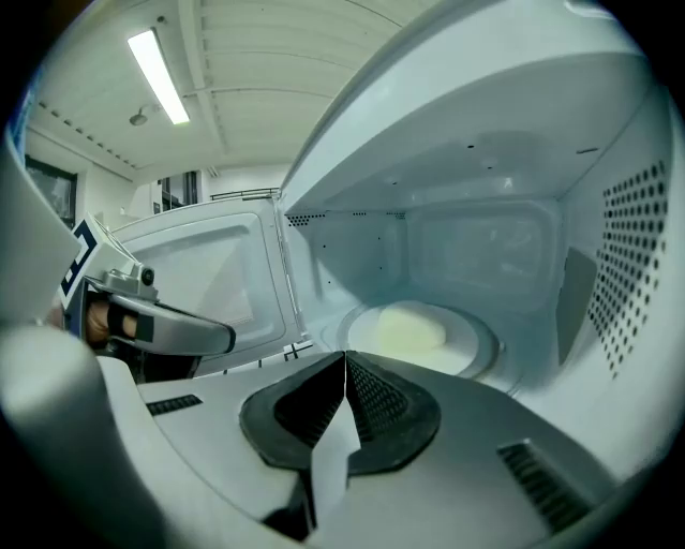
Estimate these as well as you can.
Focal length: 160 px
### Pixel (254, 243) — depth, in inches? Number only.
8.1

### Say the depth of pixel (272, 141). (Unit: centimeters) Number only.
239.8

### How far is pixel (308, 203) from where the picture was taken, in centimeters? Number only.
16.4

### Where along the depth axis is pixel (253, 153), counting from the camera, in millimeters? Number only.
2590

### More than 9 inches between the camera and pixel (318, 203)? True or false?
false

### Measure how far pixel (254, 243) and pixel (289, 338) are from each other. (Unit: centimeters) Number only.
15.8

